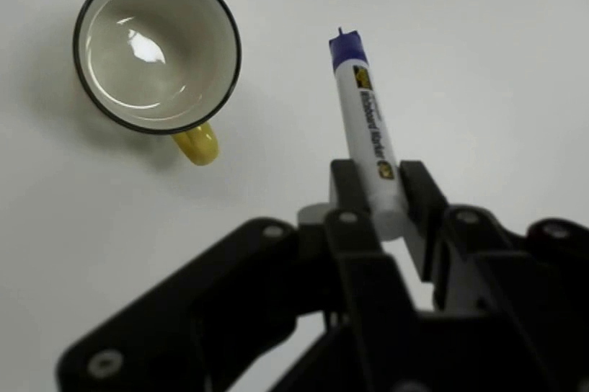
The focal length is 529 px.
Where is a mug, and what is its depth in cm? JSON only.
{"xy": [158, 83], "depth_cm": 37.2}
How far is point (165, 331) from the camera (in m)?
0.090
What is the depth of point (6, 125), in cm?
34.3
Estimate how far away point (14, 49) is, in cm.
34.3
